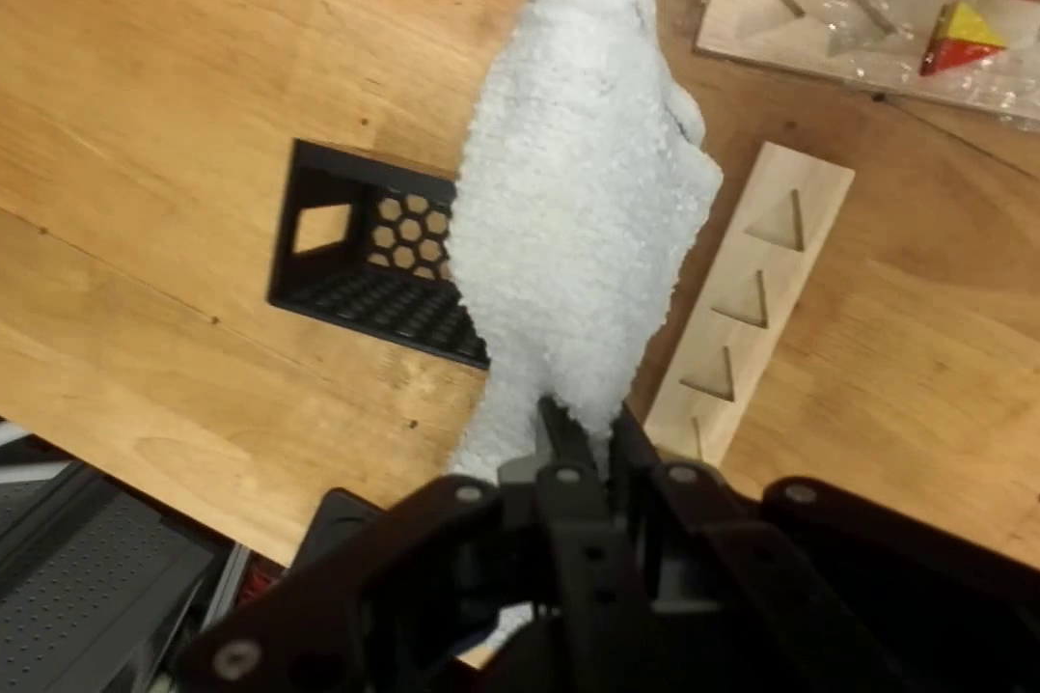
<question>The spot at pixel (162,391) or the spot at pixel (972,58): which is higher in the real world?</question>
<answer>The spot at pixel (972,58).</answer>
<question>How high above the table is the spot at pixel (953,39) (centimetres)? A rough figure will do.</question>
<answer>3 cm.</answer>
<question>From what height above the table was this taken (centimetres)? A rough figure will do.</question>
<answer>45 cm.</answer>
